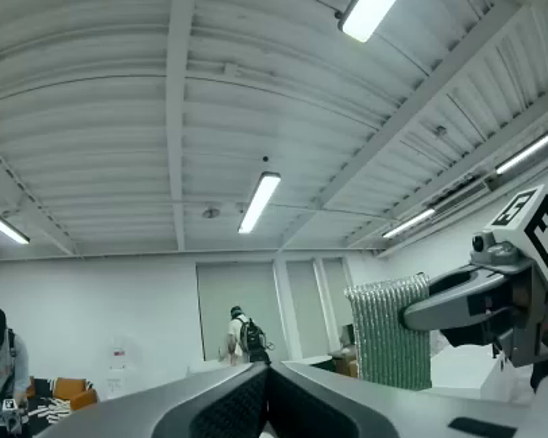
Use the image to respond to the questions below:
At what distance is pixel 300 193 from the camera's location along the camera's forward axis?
284.6cm

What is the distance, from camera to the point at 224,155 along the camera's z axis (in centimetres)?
201.1

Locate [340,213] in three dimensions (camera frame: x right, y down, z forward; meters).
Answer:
(1.064, -0.105, 3.221)

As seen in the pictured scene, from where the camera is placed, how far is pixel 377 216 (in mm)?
3690

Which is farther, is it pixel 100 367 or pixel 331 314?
pixel 331 314

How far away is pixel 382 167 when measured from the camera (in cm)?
256.3

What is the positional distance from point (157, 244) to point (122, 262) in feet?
2.324

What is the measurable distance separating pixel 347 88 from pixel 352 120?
0.367m

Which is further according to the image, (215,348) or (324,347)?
(324,347)

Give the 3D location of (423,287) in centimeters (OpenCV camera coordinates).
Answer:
(15.5, 6.4, 17.7)

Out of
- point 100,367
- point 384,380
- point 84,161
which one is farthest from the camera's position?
point 100,367

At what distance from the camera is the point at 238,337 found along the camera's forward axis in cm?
241.7

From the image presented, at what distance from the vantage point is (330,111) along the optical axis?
1759 mm

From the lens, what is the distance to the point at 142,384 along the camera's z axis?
2.068 metres

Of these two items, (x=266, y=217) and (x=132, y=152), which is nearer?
(x=132, y=152)

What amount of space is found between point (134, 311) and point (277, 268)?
272.1cm

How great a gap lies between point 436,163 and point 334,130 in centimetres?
182.9

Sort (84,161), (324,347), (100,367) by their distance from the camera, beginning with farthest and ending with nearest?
(324,347), (100,367), (84,161)

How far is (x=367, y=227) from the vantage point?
13.475 feet

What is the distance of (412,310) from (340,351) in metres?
4.044

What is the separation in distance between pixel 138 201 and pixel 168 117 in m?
1.383

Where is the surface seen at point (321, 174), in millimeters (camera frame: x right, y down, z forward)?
(593, -564, 2552)

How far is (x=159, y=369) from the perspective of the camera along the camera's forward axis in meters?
2.297
